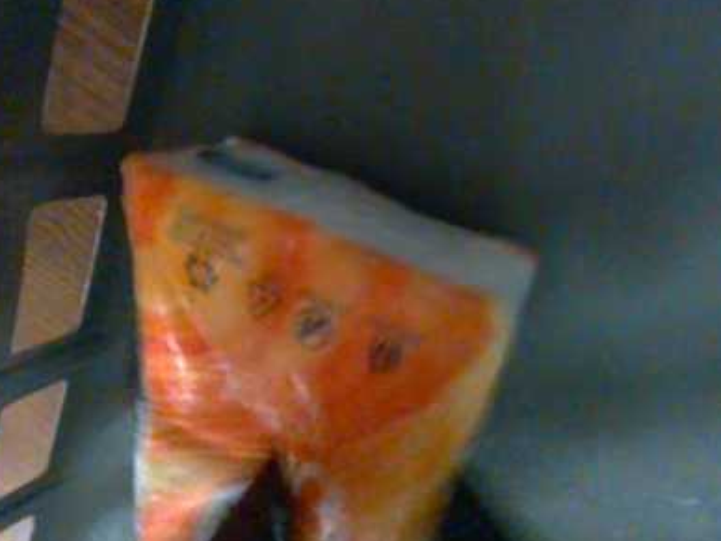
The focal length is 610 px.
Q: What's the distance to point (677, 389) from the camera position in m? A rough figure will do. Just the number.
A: 0.09
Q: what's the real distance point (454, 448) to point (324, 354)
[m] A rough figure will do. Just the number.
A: 0.02
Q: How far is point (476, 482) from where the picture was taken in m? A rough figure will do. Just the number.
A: 0.10
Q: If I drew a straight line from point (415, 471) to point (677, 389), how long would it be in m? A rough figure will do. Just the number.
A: 0.04
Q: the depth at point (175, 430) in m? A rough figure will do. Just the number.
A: 0.08
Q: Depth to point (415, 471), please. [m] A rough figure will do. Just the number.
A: 0.07
